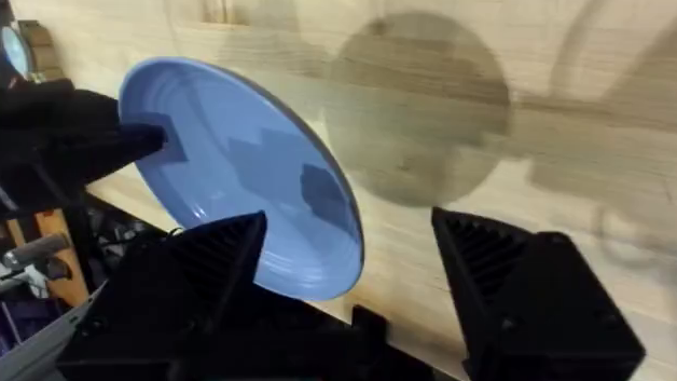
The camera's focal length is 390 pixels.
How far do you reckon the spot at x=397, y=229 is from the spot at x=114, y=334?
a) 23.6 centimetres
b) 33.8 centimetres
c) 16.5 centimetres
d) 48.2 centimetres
b
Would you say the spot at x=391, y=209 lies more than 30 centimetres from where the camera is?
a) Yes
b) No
a
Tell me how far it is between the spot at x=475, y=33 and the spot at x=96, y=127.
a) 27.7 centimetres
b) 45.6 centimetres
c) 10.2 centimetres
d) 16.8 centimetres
a
